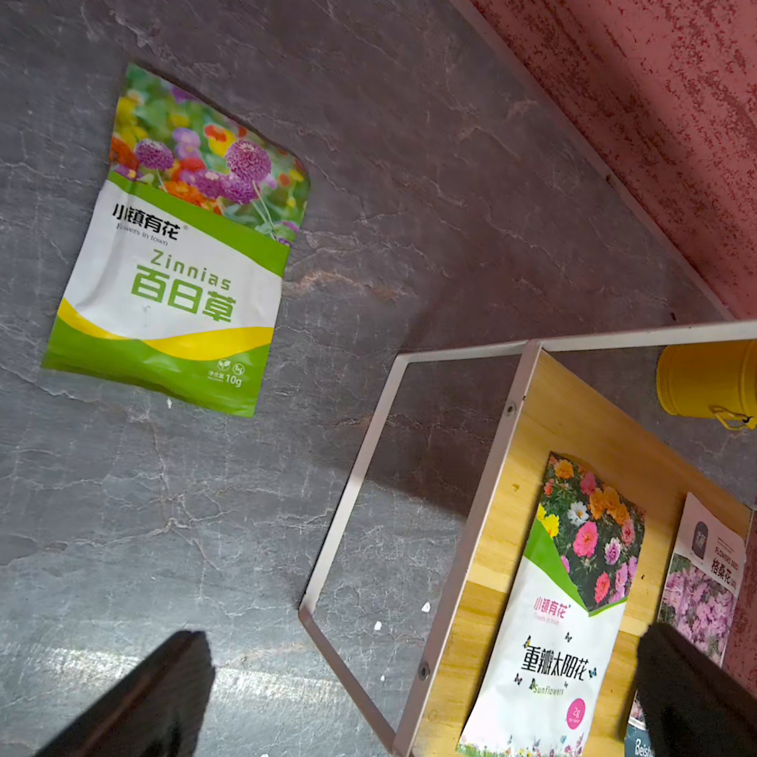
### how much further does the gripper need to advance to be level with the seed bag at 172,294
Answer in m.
~0.215 meters

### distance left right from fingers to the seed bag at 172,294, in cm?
left: 15.7 centimeters

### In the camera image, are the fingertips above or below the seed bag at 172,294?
below

